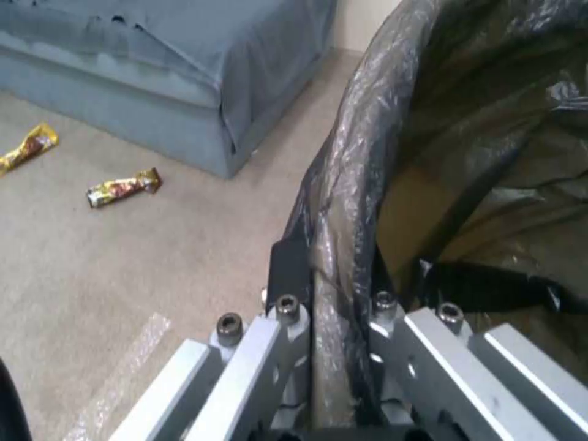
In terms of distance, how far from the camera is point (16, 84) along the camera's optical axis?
3.817ft

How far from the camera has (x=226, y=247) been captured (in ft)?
2.336

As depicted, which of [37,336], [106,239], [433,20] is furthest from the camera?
[106,239]

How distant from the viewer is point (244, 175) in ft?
2.868

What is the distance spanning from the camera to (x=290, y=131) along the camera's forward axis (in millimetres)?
995

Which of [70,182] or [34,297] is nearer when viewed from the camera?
[34,297]

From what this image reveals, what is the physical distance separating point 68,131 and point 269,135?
0.737 m

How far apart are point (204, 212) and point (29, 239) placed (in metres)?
0.442

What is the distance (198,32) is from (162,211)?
349mm

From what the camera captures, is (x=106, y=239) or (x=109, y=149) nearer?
(x=106, y=239)

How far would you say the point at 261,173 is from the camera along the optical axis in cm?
87.0

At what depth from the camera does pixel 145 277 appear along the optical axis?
67.1cm

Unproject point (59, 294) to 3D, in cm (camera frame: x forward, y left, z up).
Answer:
(65.1, 51.1, -11.1)

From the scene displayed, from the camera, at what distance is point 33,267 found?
2.293 feet

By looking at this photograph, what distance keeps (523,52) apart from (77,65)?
1101mm

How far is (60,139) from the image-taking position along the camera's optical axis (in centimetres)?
104.0

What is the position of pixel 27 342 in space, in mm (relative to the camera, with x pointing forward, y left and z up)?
(586, 523, -171)

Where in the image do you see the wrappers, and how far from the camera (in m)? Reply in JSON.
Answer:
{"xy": [27, 147], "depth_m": 0.985}
